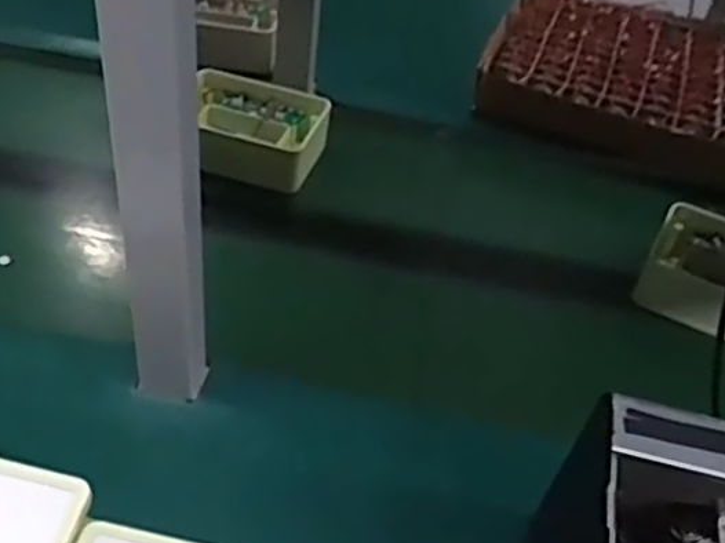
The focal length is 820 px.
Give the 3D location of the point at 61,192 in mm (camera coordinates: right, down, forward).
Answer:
(-268, -69, 726)

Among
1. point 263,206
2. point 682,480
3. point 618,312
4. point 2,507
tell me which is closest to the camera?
point 682,480

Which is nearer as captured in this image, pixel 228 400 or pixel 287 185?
pixel 228 400

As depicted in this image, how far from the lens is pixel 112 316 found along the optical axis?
597mm

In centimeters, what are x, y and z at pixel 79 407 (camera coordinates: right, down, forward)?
(-19.9, 9.5, 55.5)

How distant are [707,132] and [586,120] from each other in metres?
0.122

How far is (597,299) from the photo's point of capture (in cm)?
72.7

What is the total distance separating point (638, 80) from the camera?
3.061 ft

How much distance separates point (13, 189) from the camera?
2.408ft

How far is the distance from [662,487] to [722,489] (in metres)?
0.028

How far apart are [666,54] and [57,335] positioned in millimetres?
763

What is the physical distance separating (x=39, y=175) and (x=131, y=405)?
299 millimetres

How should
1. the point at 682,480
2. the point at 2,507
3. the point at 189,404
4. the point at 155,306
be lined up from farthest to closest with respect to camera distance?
the point at 189,404 → the point at 155,306 → the point at 2,507 → the point at 682,480

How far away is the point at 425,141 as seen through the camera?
921 mm

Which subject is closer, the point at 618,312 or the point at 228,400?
the point at 228,400

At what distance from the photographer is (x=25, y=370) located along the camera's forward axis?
57.6cm

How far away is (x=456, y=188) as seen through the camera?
0.930 m

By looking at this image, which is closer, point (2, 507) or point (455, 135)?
point (2, 507)

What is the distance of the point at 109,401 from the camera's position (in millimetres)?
556

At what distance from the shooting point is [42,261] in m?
0.660

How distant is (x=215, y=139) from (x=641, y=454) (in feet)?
1.662

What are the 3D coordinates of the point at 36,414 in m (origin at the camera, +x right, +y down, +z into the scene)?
(-0.229, 0.100, 0.554)

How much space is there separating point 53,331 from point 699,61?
0.783 metres
